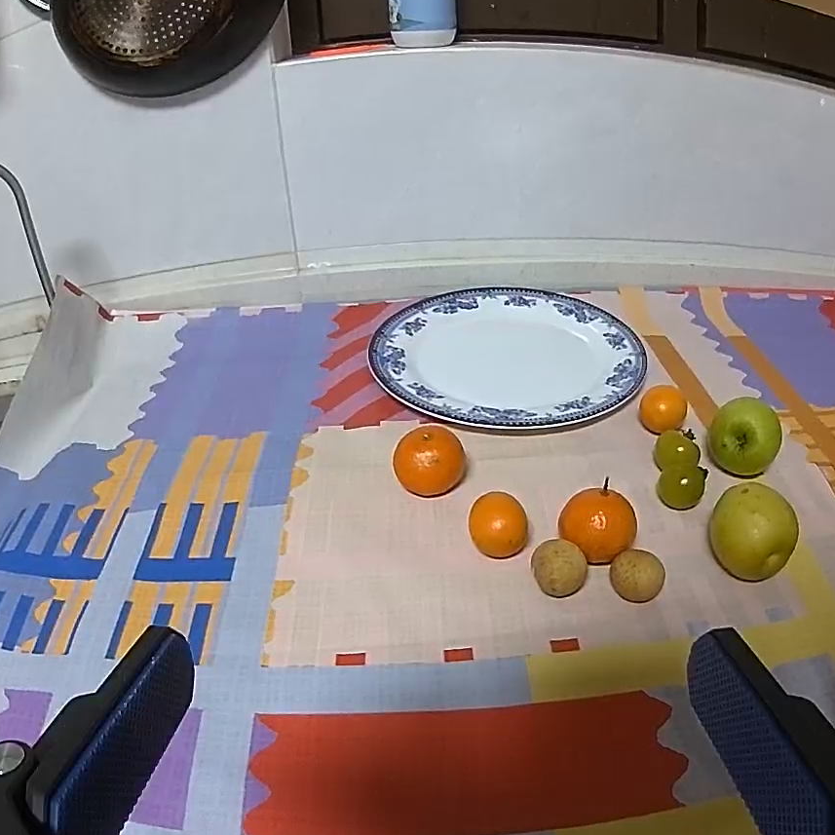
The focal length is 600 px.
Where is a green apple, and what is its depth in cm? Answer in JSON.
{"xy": [752, 532], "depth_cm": 27.1}
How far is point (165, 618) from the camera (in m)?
0.288
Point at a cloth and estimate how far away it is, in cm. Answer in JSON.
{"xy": [438, 814], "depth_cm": 20.8}
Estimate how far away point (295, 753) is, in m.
0.230
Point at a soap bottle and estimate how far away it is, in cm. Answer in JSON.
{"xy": [423, 13], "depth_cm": 40.8}
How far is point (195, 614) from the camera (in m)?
0.291
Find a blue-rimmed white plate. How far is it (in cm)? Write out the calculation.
Pixel: (472, 357)
Opposite edges: (368, 358), (645, 358)
Size in pixels = 645 - 368 = 277 px
Physical size ≈ 21.9 cm
Distance from the camera = focal length * physical size / size in pixels = 600 * 21.9 / 277 = 47.4 cm
